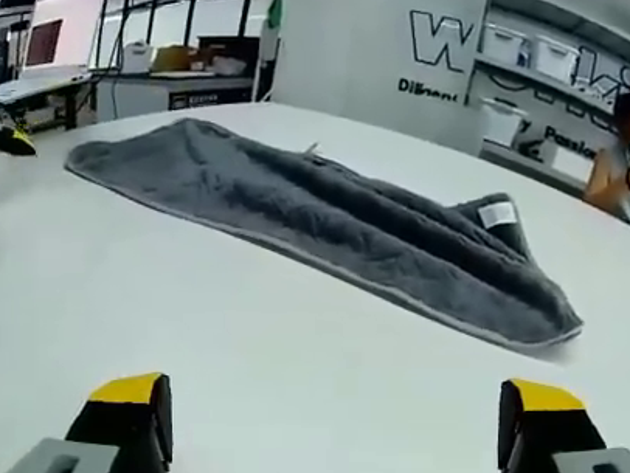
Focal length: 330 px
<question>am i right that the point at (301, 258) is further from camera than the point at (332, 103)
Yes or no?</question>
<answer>no</answer>
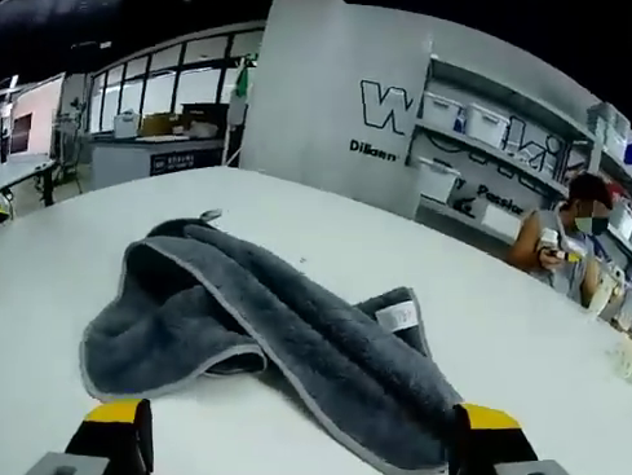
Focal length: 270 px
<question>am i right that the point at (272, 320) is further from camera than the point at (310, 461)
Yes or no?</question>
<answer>yes</answer>
